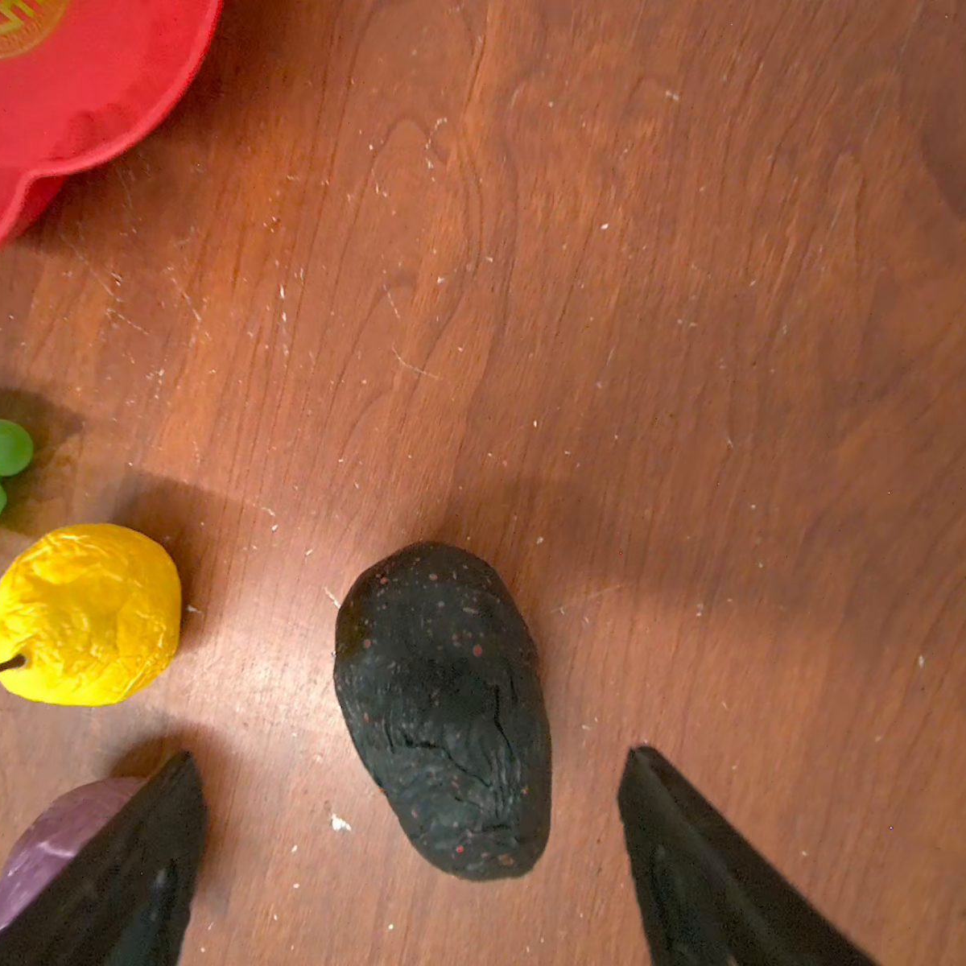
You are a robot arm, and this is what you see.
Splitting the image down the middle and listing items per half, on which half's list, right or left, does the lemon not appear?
right
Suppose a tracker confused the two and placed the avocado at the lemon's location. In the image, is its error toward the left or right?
left
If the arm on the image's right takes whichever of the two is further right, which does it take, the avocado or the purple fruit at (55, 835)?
the avocado
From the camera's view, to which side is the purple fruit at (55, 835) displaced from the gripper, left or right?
left
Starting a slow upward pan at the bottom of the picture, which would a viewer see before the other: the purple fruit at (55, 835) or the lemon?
the purple fruit
